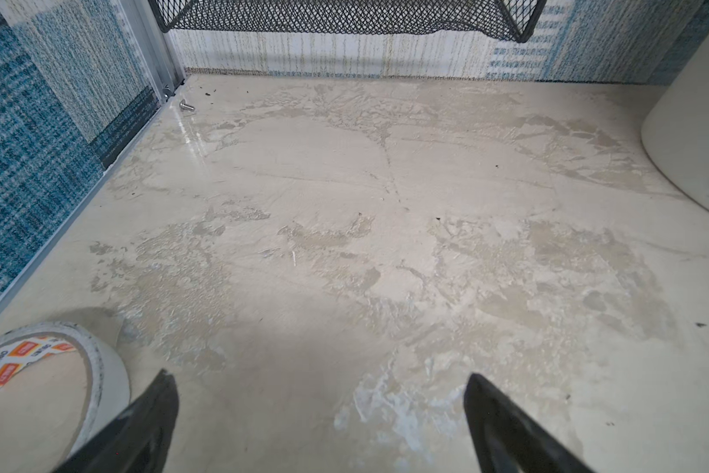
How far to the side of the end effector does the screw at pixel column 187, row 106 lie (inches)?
left 5.9

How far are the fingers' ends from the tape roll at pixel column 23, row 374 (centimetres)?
18.1

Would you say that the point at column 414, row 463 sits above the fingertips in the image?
no

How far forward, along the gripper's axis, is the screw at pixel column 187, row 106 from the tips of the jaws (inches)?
11.7

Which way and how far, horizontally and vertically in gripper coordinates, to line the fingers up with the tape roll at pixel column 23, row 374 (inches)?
left 6.5 / down 2.3

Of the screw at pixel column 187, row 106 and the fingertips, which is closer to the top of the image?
the screw at pixel column 187, row 106

